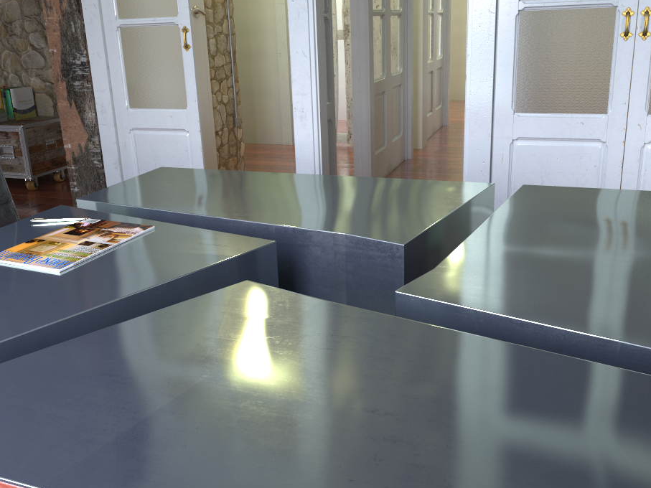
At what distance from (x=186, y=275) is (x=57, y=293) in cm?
24

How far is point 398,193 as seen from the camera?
179 cm

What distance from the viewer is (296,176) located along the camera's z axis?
2037mm

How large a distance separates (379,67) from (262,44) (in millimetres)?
1153

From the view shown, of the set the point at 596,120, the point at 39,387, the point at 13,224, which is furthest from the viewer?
the point at 596,120

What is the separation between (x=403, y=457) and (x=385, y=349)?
0.25 meters

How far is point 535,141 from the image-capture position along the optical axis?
2.67 metres

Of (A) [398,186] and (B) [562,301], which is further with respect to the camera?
(A) [398,186]

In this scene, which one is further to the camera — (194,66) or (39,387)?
(194,66)

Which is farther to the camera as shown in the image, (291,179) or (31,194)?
(31,194)

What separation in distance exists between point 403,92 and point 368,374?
14.4 feet

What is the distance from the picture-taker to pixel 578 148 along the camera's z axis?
103 inches

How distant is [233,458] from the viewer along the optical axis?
2.43ft

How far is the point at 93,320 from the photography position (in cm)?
115

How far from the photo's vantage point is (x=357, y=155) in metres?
4.20

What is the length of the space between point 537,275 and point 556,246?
0.18m

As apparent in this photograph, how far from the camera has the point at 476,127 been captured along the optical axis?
8.86ft

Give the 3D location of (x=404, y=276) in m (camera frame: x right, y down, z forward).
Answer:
(0.18, 0.07, 1.42)

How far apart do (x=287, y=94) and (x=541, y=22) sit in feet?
12.1

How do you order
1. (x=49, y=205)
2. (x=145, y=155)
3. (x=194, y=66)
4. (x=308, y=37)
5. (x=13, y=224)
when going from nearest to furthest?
1. (x=13, y=224)
2. (x=308, y=37)
3. (x=194, y=66)
4. (x=145, y=155)
5. (x=49, y=205)

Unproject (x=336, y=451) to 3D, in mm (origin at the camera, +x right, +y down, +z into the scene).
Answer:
(12, 238, 744)

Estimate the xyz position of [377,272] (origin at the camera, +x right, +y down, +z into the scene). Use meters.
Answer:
(0.12, 0.06, 1.46)

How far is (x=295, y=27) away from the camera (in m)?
2.83
